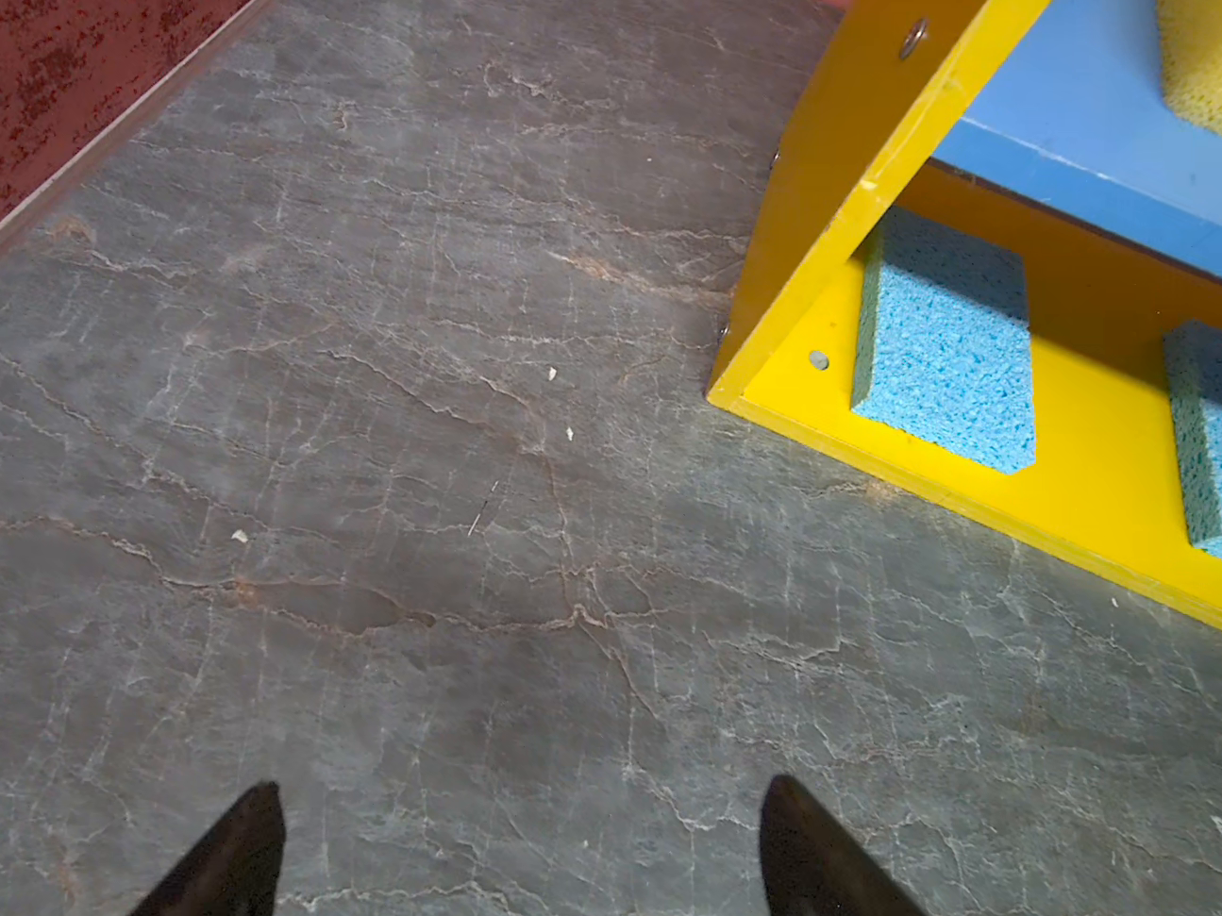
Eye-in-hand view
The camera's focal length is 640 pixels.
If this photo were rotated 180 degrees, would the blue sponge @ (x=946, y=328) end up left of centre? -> yes
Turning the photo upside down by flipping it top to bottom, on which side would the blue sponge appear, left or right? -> right
